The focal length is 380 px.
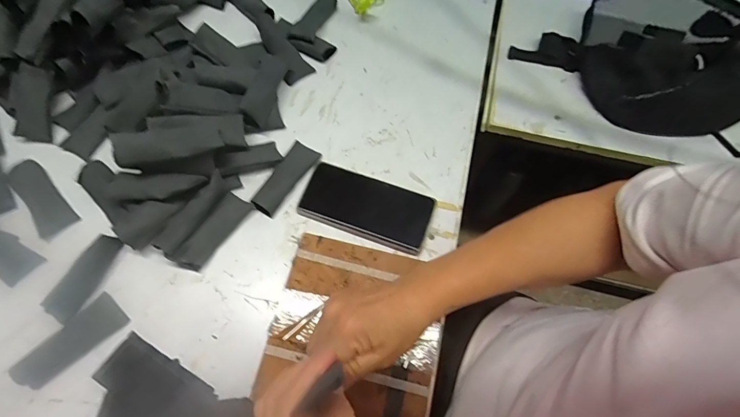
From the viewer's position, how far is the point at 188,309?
0.431 m

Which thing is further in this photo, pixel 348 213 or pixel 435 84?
pixel 435 84

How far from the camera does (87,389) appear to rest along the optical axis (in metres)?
0.396

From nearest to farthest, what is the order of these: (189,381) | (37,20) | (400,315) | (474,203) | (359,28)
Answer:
(400,315)
(189,381)
(37,20)
(359,28)
(474,203)

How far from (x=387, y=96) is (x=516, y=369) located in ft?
1.247

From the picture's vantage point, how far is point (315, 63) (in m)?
0.566

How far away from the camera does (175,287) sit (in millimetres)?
441

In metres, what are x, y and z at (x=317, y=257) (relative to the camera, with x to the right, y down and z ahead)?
(-0.061, 0.057, 0.445)

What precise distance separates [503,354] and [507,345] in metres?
0.012

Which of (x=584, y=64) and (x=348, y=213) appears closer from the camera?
(x=348, y=213)

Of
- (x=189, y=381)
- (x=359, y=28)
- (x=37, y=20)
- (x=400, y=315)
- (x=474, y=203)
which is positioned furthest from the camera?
(x=474, y=203)

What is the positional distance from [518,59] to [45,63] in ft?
2.088

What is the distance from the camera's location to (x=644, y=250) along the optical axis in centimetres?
28.8

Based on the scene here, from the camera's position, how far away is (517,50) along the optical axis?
575 millimetres

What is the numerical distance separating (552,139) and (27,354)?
664mm

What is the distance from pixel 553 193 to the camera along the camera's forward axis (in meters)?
0.852

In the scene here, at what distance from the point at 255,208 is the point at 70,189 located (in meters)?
0.234

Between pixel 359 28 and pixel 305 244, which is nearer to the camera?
pixel 305 244

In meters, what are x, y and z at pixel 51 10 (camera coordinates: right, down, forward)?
(-0.382, -0.238, 0.462)

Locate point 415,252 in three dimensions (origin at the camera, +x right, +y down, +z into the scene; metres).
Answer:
(0.054, 0.053, 0.458)

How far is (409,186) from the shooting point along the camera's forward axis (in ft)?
1.628

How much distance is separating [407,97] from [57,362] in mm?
516

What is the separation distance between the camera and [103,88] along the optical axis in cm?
49.5
